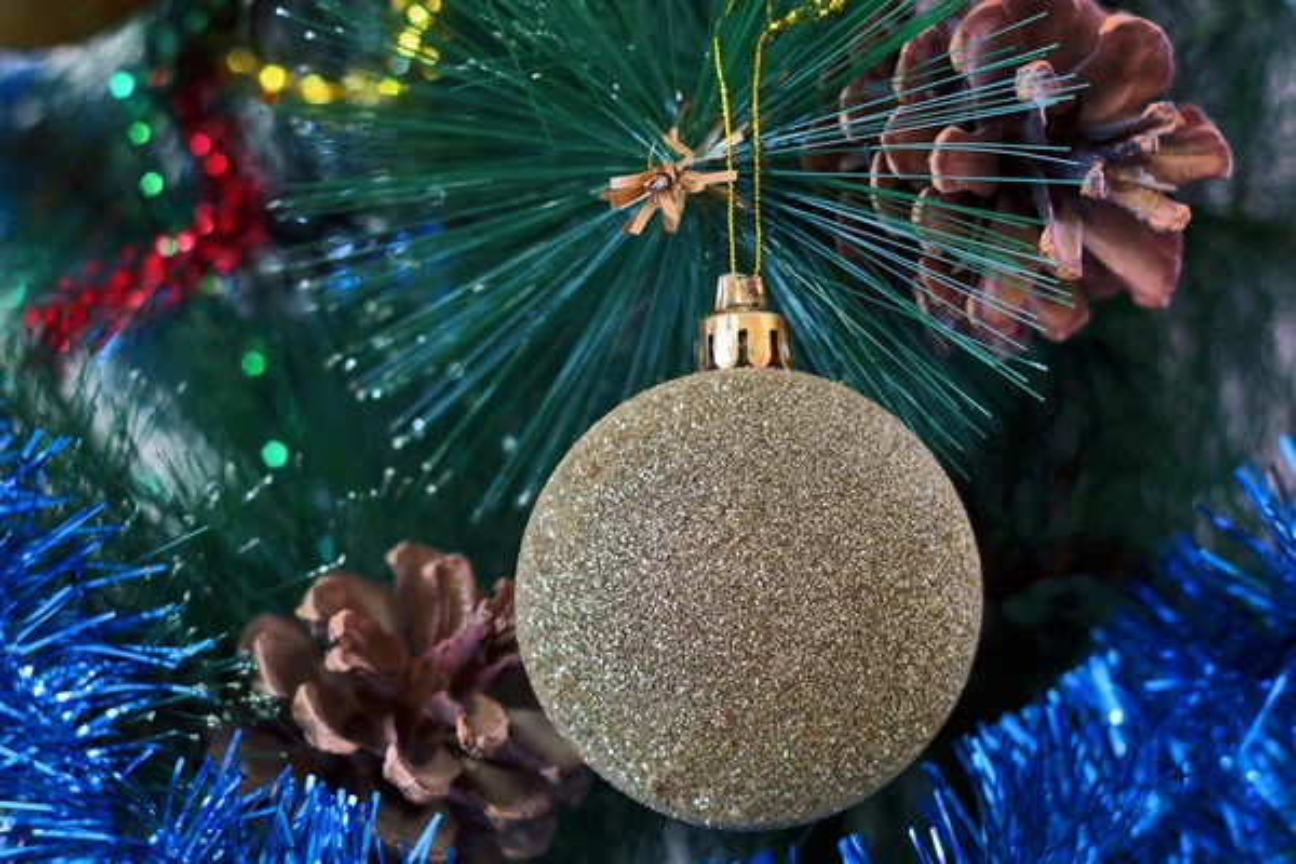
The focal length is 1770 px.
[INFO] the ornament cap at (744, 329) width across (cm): 1.2
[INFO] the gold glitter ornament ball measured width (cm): 5.8
